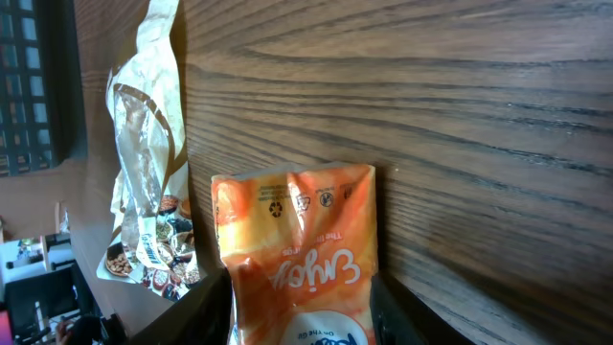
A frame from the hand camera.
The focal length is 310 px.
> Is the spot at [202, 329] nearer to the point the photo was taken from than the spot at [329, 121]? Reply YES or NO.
YES.
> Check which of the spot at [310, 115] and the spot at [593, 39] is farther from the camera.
The spot at [310, 115].
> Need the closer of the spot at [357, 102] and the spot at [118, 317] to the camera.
The spot at [357, 102].
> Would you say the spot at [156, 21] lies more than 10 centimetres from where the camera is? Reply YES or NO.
YES.
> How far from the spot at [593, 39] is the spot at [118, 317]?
59.4 centimetres.
